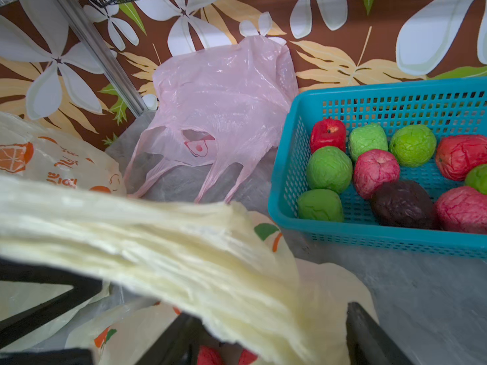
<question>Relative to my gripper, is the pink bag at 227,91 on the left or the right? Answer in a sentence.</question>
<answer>With respect to the fingers, the pink bag at 227,91 is located on the left.</answer>
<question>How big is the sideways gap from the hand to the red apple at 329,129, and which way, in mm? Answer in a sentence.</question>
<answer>The side-to-side move that centers the gripper on the red apple at 329,129 is 98 millimeters right.</answer>
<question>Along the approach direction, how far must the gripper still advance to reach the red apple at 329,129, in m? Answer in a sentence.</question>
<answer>The gripper's remaining advance to be level with the red apple at 329,129 is 0.329 meters.</answer>
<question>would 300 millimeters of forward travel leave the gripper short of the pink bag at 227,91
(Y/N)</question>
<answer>Y</answer>
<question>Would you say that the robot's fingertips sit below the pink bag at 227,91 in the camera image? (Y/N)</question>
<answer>Y.</answer>
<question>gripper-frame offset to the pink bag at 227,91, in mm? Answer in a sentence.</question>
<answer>Measured from the fingertips in the end effector's frame, the pink bag at 227,91 lies 87 millimeters left, 52 millimeters up and 393 millimeters forward.</answer>
